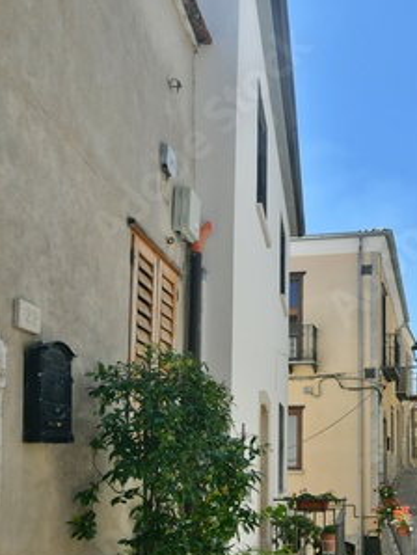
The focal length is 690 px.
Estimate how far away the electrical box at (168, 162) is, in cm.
547.9
